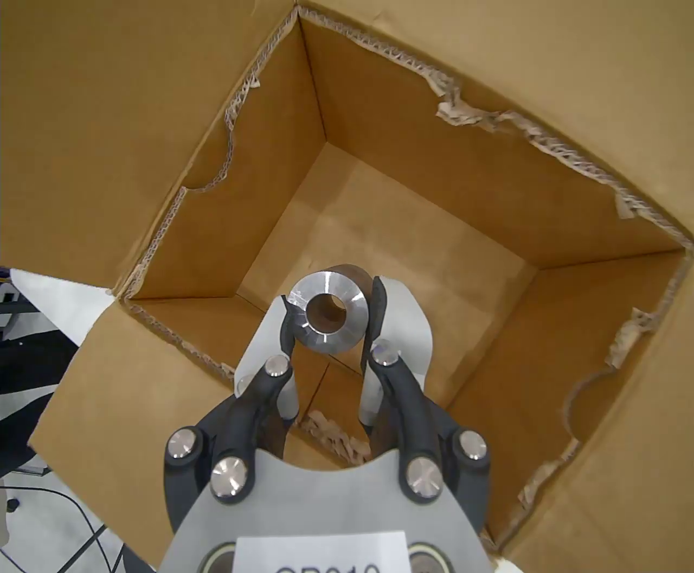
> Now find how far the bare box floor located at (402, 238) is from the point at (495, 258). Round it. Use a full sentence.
The distance separating the point at (495, 258) and the bare box floor located at (402, 238) is roughly 11 cm.
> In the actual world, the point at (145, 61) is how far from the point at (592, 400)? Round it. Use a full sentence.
Between the point at (145, 61) and the point at (592, 400), the distance is 32 cm.
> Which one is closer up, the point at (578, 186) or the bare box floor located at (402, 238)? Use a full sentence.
In the comparison between the point at (578, 186) and the bare box floor located at (402, 238), the closer to the camera is the point at (578, 186).
